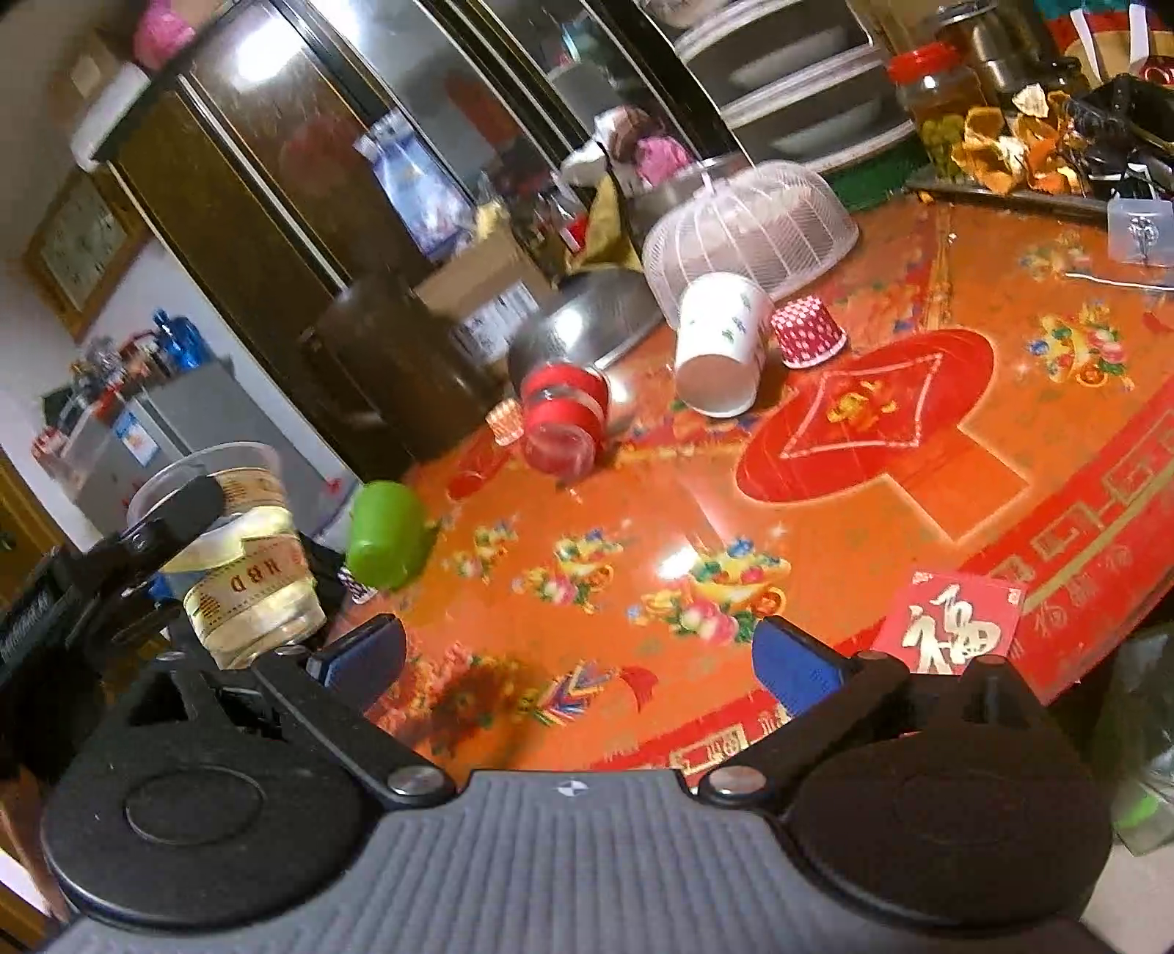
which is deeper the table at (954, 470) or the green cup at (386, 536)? Of the table and the green cup at (386, 536), the camera is farther from the green cup.
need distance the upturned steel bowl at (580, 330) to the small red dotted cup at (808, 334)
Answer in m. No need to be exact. The upturned steel bowl and the small red dotted cup at (808, 334) sit about 0.32 m from each other.
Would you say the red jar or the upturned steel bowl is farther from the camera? Of the red jar and the upturned steel bowl, the one farther from the camera is the upturned steel bowl.
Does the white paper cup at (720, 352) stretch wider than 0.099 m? No.
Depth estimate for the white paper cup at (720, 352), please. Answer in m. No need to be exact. In camera coordinates, the white paper cup at (720, 352) has a depth of 0.31 m.
